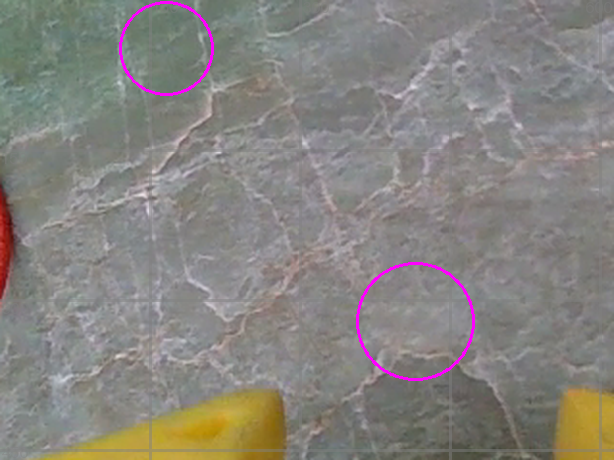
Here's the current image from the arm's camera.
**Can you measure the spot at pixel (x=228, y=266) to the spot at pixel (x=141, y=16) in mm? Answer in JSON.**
{"result_mm": 58}

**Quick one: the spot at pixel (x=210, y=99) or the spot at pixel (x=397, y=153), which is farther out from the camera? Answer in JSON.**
{"result": "spot at pixel (x=210, y=99)"}

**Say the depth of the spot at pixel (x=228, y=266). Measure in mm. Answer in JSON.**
{"result_mm": 135}

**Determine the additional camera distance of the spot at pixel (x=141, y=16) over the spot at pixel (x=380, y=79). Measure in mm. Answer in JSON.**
{"result_mm": 35}

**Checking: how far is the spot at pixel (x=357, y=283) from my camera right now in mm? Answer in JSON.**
{"result_mm": 119}

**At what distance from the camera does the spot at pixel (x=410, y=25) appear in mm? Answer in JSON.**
{"result_mm": 119}

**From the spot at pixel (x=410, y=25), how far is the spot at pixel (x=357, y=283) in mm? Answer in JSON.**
{"result_mm": 42}

